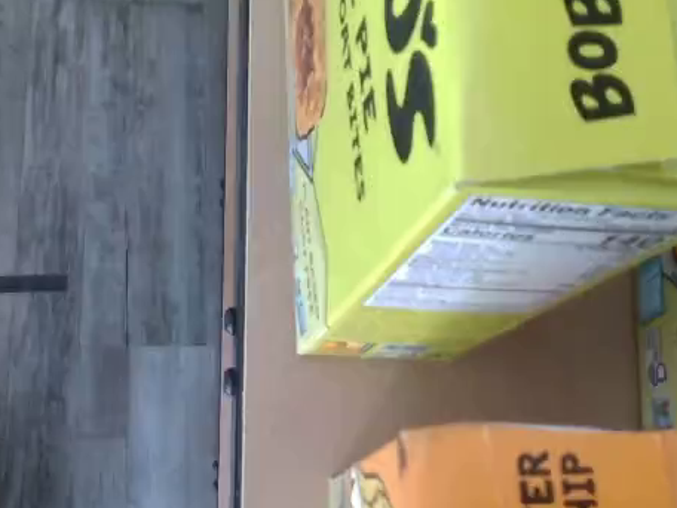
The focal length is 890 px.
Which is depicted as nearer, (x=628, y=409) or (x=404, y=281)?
(x=404, y=281)

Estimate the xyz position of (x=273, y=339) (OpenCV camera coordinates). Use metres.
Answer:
(-0.020, 0.026, 0.273)

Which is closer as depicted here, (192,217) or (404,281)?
(404,281)

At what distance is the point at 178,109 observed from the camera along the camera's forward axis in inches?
42.04

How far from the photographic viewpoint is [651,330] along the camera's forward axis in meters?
0.277

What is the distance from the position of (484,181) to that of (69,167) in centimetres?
95.9

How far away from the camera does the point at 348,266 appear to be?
0.664ft

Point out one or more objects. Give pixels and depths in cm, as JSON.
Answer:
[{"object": "shelf board", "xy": [284, 446], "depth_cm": 26.4}]

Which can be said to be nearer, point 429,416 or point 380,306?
point 380,306

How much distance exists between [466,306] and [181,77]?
0.928 metres

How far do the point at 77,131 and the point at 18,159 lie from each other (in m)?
0.074

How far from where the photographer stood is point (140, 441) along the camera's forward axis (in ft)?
3.111

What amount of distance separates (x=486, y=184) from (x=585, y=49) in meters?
0.026

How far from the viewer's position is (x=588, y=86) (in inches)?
5.31

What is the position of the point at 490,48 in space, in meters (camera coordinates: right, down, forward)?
(0.023, -0.031, 0.137)

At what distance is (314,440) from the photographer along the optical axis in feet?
0.871

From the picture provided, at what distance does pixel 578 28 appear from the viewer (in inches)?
5.42

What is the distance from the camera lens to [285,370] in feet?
0.887
